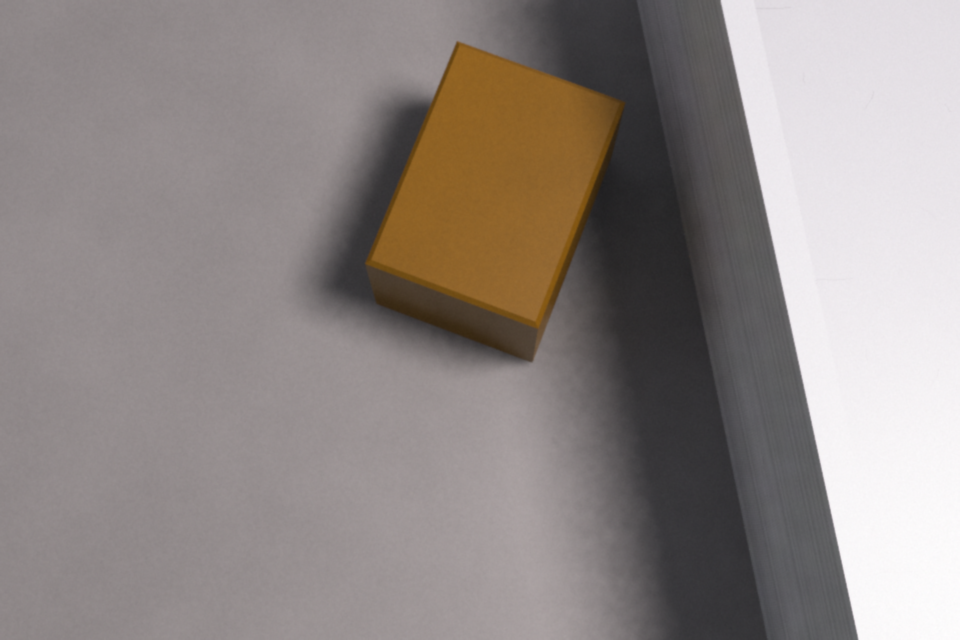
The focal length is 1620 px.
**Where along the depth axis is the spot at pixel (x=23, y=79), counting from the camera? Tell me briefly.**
The camera is 332 millimeters from the spot at pixel (x=23, y=79).

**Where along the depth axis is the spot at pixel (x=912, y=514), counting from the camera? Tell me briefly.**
The camera is 310 millimeters from the spot at pixel (x=912, y=514).

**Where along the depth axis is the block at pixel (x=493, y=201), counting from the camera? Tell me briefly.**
The camera is 291 millimeters from the block at pixel (x=493, y=201).

